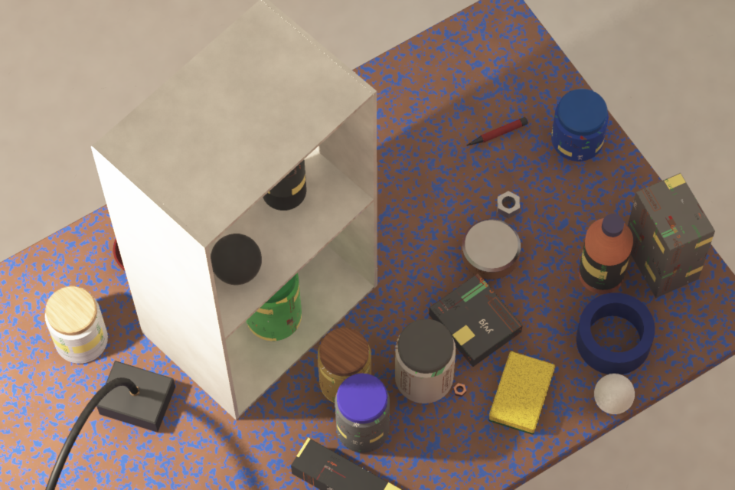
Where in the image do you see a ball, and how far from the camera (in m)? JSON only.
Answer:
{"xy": [236, 259], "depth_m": 2.622}

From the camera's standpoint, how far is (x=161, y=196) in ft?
7.914

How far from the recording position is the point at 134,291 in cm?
281.5

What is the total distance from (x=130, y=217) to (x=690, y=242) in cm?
79.7

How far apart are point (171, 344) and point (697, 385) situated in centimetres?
131.6

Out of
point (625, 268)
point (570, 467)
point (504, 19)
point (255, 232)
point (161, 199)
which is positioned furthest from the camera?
point (570, 467)

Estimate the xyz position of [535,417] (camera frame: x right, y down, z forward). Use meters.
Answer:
(0.235, 0.242, 2.882)

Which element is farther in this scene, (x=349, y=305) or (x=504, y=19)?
(x=504, y=19)

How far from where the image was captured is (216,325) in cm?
260.1

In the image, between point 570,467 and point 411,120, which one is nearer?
point 411,120

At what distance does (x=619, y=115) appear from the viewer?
4080 mm

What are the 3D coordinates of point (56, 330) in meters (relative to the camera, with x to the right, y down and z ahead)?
(-0.431, 0.118, 2.851)

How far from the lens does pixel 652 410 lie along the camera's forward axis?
3818 mm

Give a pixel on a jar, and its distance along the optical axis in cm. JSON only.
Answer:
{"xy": [76, 325], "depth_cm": 284.6}

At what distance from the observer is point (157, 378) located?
9.498 feet

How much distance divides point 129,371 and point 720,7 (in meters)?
1.787

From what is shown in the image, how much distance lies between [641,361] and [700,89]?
1.303 meters

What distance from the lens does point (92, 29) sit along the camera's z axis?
417.0cm

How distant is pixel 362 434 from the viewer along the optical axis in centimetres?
281.2
